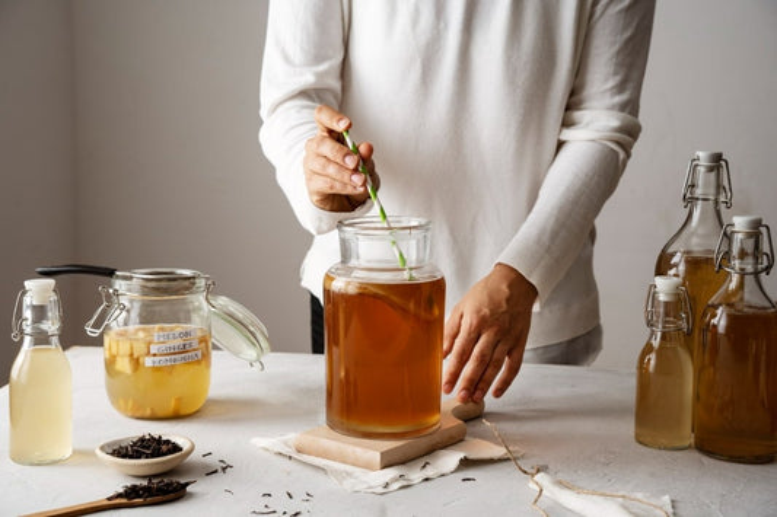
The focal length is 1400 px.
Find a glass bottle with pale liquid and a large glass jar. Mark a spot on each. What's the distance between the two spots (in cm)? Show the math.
Glass bottle with pale liquid: pixel (738, 354), depth ~ 152.8 cm
Large glass jar: pixel (385, 331), depth ~ 154.1 cm
Offset in the image plane ~ 38.6 cm
Depth offset = 154.1 - 152.8 = 1.3 cm
Distance = sqrt(offset in the image plane**2 + depth offset**2) = sqrt(38.6**2 + 1.3**2) = 38.6 cm
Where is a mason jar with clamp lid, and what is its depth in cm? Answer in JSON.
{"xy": [168, 340], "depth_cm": 167.0}
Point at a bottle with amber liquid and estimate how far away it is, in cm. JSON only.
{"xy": [699, 235], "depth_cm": 169.5}
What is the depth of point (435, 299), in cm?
156.6
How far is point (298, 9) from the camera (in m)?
2.070
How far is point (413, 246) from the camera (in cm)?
156.3
